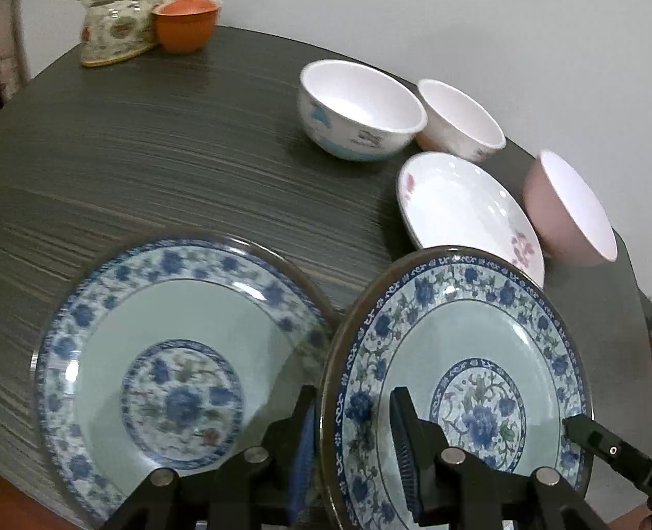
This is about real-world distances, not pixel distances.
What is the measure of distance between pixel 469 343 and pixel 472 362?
0.40 inches

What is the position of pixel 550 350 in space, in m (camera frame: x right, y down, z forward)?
(0.145, 0.051, 0.162)

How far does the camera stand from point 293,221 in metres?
0.24

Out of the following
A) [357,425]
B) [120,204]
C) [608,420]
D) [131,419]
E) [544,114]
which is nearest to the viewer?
[357,425]

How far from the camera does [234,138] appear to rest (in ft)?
0.86

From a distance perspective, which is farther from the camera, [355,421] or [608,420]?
[608,420]

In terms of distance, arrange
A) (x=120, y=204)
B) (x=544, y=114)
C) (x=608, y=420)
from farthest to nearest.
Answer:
(x=544, y=114) → (x=608, y=420) → (x=120, y=204)

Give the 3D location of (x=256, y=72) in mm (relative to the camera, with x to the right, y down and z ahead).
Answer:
(-88, -235, 328)

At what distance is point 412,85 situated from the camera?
428mm

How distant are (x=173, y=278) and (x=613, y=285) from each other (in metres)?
0.63

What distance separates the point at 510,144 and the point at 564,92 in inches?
5.71

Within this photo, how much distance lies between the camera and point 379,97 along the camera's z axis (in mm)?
288

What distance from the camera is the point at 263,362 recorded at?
17.6 centimetres

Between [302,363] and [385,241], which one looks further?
[385,241]

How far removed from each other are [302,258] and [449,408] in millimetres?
139

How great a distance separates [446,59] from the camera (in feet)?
1.26

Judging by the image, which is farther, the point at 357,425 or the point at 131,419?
the point at 131,419

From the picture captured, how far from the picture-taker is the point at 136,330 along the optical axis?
0.523ft

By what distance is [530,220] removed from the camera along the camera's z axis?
0.29 meters

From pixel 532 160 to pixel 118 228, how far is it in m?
0.59

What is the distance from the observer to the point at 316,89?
0.880 feet

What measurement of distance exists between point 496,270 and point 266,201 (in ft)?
0.56

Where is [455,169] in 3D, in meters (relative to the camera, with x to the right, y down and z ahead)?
(0.130, -0.102, 0.297)
